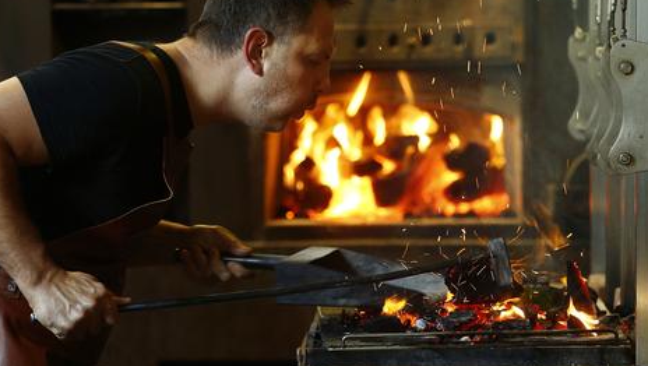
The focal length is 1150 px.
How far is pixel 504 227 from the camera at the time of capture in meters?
5.51

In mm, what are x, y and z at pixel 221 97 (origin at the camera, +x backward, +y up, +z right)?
(-3050, 228, -273)

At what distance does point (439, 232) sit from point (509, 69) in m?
0.86

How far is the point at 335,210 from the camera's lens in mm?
5691

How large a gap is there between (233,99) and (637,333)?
3.95 feet

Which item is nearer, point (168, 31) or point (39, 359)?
point (39, 359)

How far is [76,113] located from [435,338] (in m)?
1.07

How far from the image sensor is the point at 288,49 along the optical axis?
3.05 m

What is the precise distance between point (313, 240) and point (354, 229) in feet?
0.67

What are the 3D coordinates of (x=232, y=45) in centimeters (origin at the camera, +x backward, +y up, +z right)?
(-303, 36, -24)

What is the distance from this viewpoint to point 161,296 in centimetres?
552

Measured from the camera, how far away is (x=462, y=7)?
5509 millimetres

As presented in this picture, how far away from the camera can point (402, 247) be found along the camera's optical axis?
5464 millimetres

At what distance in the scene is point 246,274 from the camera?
3420 millimetres

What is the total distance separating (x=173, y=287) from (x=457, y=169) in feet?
4.93

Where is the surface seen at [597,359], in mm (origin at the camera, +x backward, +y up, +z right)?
(-2923, -447, 690)

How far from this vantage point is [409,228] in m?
5.56

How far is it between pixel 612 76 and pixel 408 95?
283 centimetres

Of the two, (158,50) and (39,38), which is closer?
(158,50)

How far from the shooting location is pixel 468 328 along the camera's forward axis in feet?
10.0
